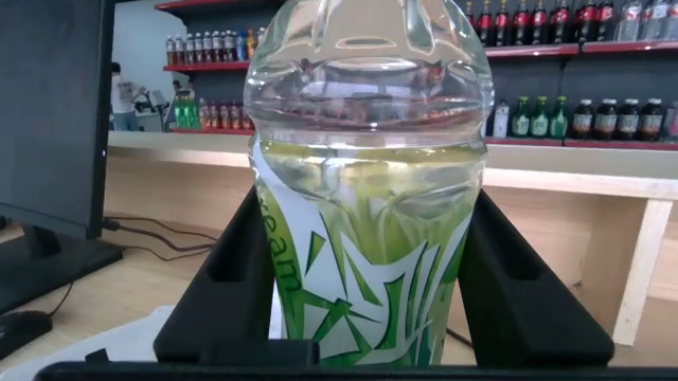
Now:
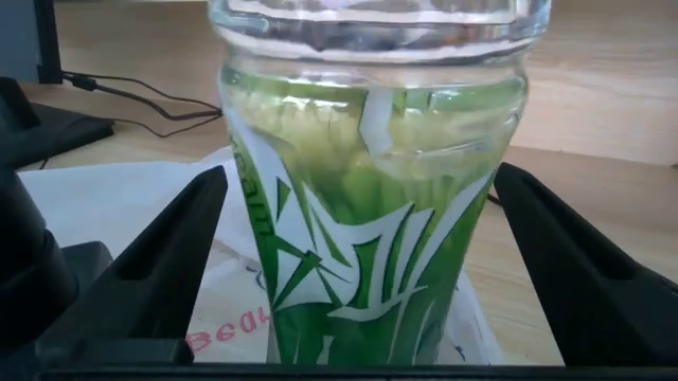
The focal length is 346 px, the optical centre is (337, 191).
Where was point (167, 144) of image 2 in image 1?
[170, 267]
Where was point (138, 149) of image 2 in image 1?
[146, 274]
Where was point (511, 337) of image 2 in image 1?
out of view
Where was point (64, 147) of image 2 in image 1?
[83, 273]
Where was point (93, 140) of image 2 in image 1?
[108, 264]
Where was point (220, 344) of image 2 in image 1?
out of view
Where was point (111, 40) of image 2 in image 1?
[127, 173]
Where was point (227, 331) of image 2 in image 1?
out of view
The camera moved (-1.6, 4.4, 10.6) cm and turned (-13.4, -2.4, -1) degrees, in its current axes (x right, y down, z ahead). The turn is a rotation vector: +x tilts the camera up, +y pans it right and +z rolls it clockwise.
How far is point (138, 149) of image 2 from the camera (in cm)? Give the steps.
Match in image 1: (146, 274)
Lens distortion: small
Corrected for the turn = (146, 274) rotated by (13.4, 2.4, 1) degrees = (169, 188)
Shift in y = 188 - 149 = 39 px
Pixels from centre = 188 - 191 = -3 px
Depth = (focal length * move down - pixels from centre * move ahead) / shift = (346 * 4.4 - (-3) * 10.6) / 39 = (1522.4 - (-31.8)) / 39 = 1554.2 / 39 = 39.9 cm
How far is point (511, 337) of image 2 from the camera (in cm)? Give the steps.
Match in image 1: out of view, so can't triangulate
Estimated depth: about 18.1 cm
